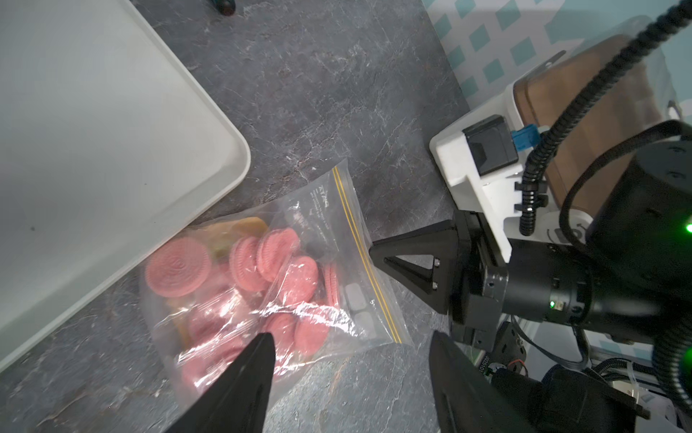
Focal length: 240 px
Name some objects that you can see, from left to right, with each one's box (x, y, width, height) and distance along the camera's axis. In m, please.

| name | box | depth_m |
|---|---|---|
| pink round scrubber | [145, 237, 67, 60] | 0.188 |
| pink round scrubber | [178, 333, 68, 61] | 0.170 |
| pink round scrubber | [188, 289, 64, 53] | 0.191 |
| pink round scrubber | [229, 236, 40, 56] | 0.198 |
| pink round scrubber | [257, 228, 43, 54] | 0.212 |
| pink round scrubber | [263, 313, 33, 53] | 0.197 |
| pink round scrubber | [277, 256, 42, 50] | 0.214 |
| pink round scrubber | [294, 307, 36, 51] | 0.206 |
| pink round scrubber | [323, 264, 16, 45] | 0.230 |

